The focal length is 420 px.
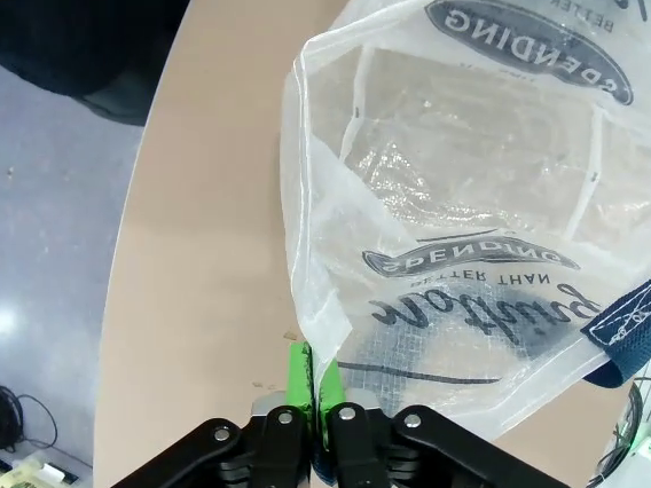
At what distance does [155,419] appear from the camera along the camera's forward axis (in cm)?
39.0

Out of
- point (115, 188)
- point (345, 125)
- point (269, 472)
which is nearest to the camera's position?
point (269, 472)

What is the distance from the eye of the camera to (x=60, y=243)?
129.0 cm

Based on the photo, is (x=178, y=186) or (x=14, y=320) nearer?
(x=178, y=186)

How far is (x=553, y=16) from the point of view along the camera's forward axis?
0.644ft

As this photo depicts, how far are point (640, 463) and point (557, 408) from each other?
14.18 inches

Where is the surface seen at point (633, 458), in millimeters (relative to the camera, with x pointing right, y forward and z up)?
(537, 507, -367)

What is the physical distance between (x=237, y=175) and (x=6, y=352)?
163.6cm

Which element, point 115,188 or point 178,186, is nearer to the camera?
point 178,186

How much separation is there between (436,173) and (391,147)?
4.6 centimetres

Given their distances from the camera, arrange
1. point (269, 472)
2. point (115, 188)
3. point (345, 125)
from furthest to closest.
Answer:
point (115, 188) → point (345, 125) → point (269, 472)

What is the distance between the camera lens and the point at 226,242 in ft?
1.246

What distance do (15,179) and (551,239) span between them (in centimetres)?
171.2

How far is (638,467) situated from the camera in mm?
485

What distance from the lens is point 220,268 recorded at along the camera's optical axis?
0.381 m

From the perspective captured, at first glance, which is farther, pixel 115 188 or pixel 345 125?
pixel 115 188

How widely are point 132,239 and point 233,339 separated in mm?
140

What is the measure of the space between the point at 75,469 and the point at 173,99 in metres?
1.709

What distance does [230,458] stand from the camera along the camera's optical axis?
9.5 centimetres

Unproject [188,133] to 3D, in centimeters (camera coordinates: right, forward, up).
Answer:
(-13.1, 37.4, 10.7)

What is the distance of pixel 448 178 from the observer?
0.354 metres

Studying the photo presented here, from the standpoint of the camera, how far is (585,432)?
15.11 inches

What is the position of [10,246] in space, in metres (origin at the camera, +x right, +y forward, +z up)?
(-1.228, 1.295, 0.003)
